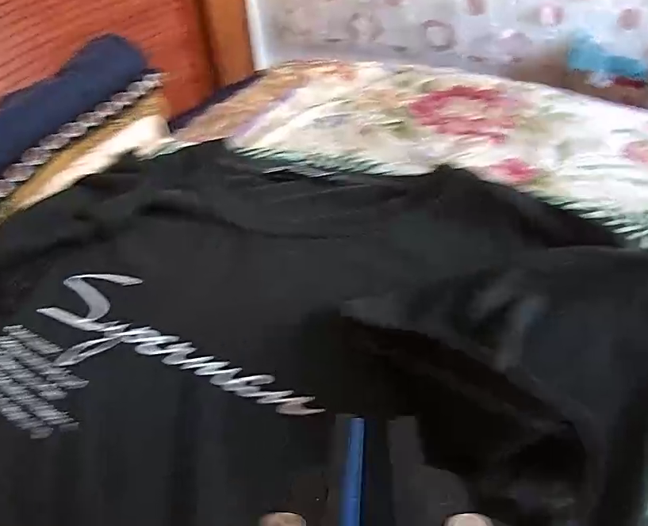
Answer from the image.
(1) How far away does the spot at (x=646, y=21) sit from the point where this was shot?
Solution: Approximately 1.384 m.
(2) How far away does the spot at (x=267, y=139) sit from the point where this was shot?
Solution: Approximately 1.072 m.
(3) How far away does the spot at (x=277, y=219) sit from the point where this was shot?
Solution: Approximately 0.341 m.
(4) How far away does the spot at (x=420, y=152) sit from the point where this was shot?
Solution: Approximately 0.959 m.
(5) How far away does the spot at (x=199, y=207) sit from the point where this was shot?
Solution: Approximately 0.357 m.
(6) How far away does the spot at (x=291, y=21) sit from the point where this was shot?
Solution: Approximately 2.109 m.
